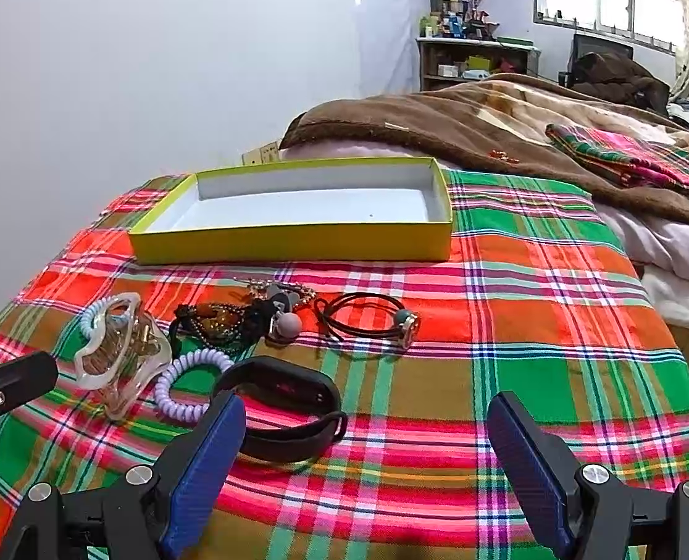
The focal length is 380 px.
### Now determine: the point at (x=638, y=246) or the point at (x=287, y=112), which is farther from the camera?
The point at (x=287, y=112)

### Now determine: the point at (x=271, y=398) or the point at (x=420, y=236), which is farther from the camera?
The point at (x=420, y=236)

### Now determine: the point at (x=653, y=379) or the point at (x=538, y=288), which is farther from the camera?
The point at (x=538, y=288)

